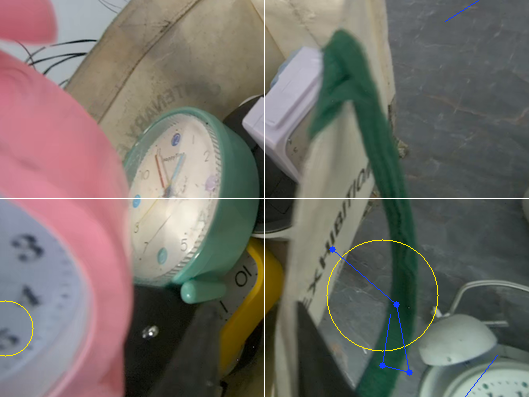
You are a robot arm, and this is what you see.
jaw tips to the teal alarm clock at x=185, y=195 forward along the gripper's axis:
3.6 in
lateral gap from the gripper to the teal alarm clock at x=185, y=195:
left 1.9 in
